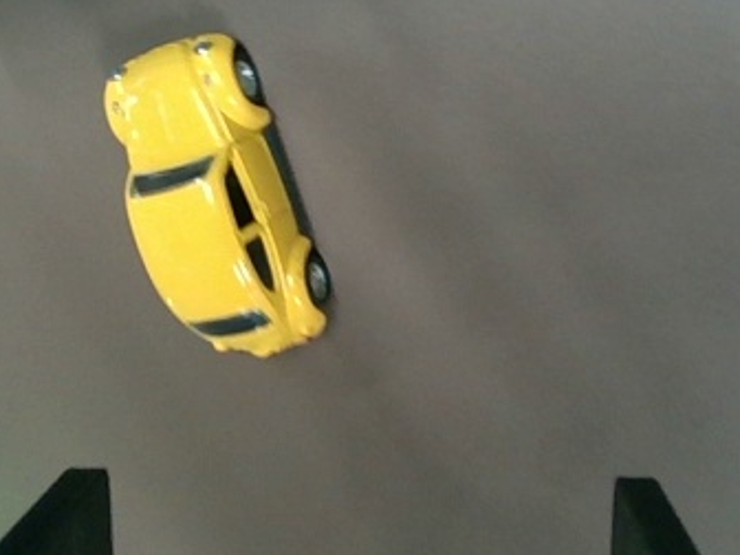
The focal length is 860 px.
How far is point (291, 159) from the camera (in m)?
0.28
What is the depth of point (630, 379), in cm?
27.4
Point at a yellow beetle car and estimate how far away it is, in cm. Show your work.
Location: (221, 230)
Opposite edges: (158, 49), (267, 355)
Size in pixels = sqrt((267 - 158)^2 + (355 - 49)^2) = 325 px
Real size ≈ 10.3 cm
Depth = focal length * real size / size in pixels = 860 * 10.3 / 325 = 27.3 cm
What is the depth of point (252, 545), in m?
0.33
